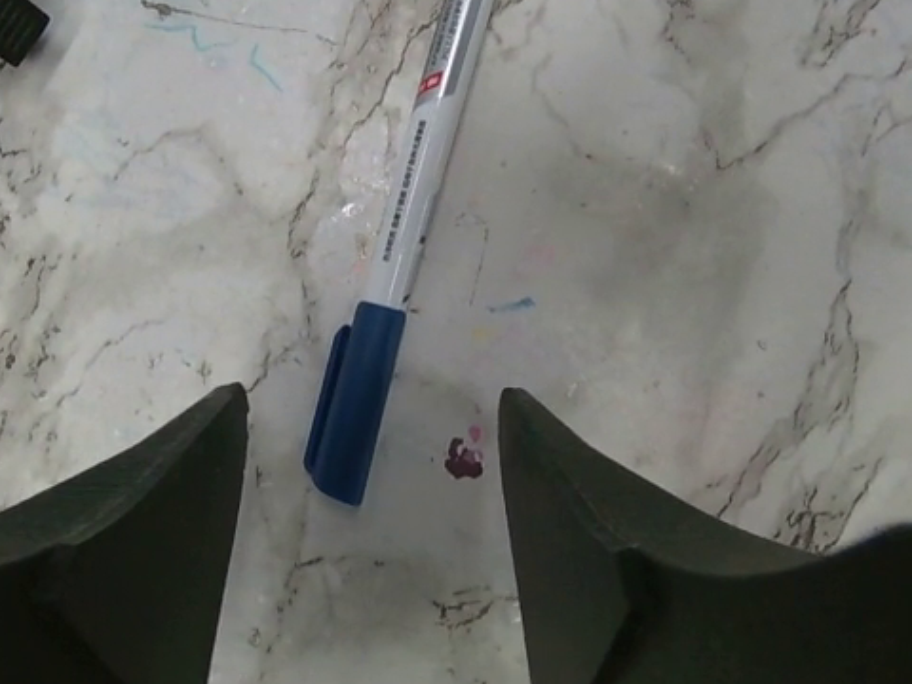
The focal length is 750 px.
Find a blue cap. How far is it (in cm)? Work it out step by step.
Pixel: (350, 407)
Edge pixels: (329, 496), (376, 304)
Span in the image = √((376 - 329)² + (496 - 304)²) = 198 px
True span ≈ 4.1 cm
Distance from the camera = focal length · true span / span in the image = 750 · 4.1 / 198 = 15.5 cm
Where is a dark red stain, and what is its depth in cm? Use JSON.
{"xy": [464, 462], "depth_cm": 16.6}
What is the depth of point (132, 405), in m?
0.163
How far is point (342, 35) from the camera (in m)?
0.167
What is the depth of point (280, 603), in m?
0.164
